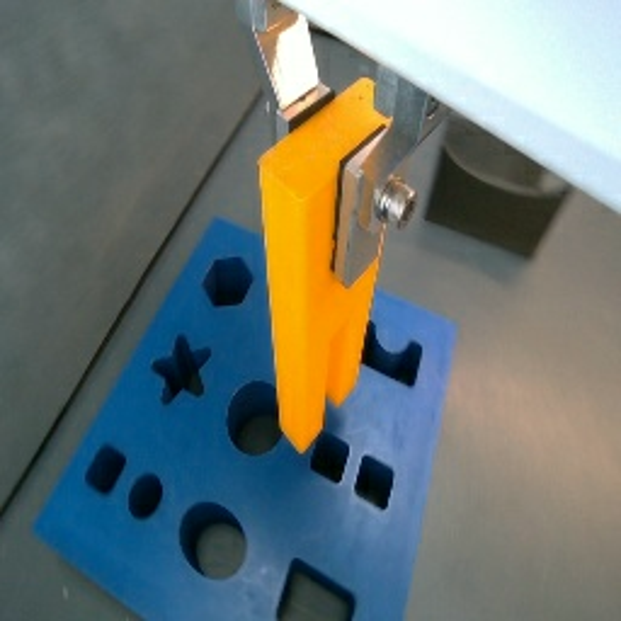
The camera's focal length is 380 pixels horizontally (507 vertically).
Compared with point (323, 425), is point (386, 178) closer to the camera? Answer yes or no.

yes

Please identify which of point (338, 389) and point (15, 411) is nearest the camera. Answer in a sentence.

The closer one is point (338, 389).

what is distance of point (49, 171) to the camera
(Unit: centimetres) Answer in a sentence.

The depth is 32.6 centimeters.

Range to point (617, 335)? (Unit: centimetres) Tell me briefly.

Close to 36.2 centimeters.

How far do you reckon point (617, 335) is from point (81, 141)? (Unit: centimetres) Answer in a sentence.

My estimate is 52.5 centimeters.

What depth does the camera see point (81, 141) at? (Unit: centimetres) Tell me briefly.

Roughly 34.7 centimeters from the viewpoint.

